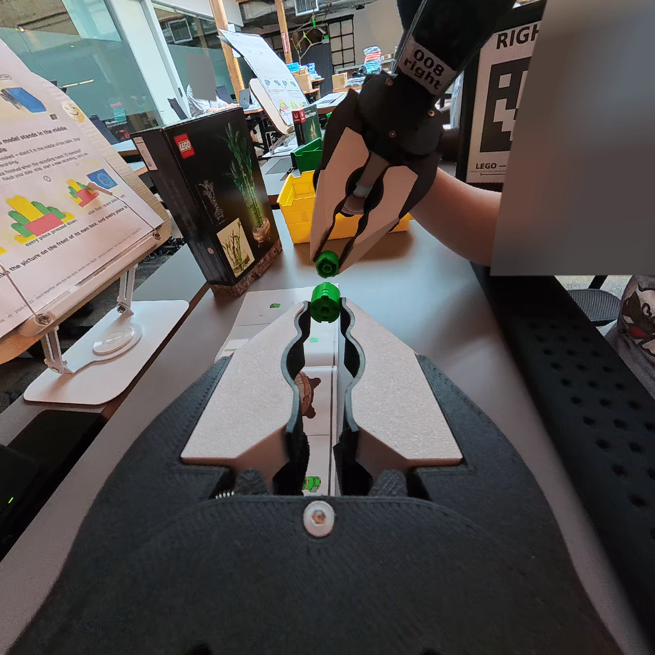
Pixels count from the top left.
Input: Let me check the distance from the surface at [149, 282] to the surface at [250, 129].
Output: about 515.5 centimeters
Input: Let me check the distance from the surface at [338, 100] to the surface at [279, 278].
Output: about 204.1 centimeters
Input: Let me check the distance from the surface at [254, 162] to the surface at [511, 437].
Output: about 57.3 centimeters
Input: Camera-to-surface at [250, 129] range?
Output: about 455.6 centimeters
